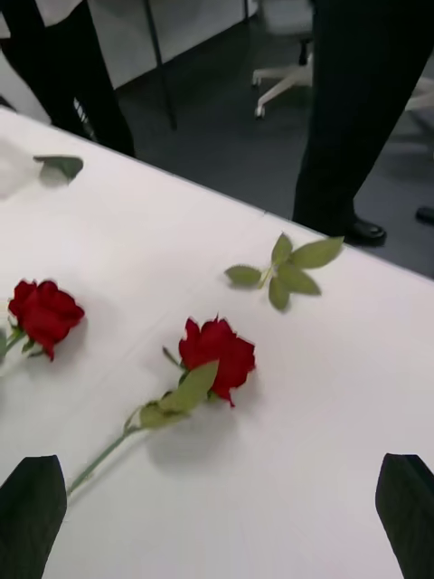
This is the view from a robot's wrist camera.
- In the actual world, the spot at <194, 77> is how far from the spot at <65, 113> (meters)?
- 1.515 m
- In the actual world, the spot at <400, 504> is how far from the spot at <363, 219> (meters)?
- 1.567 m
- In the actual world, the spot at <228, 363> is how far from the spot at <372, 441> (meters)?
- 0.152 m
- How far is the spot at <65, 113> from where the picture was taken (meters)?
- 1.448 m
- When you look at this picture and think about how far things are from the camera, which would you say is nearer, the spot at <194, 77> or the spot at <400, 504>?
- the spot at <400, 504>
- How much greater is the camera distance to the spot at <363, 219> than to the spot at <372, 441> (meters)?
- 1.169 m
